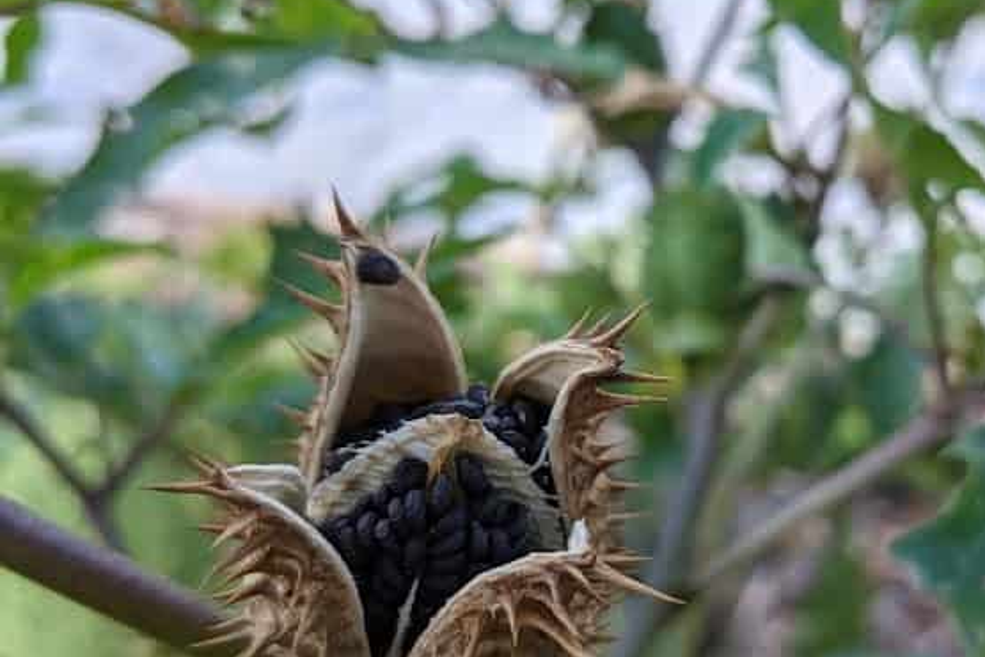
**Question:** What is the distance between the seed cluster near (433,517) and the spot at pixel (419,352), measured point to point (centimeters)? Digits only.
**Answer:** 2.0

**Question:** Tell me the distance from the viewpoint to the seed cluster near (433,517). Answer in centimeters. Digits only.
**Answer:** 23.3

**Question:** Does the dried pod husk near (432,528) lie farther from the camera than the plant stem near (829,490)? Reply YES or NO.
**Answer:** NO

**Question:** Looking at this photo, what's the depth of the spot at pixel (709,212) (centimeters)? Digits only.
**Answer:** 33.3

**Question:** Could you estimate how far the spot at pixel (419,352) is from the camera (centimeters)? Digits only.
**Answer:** 24.6

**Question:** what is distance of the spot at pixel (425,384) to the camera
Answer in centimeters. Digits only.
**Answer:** 24.8

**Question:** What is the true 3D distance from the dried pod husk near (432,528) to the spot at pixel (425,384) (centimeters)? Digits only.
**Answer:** 2.0

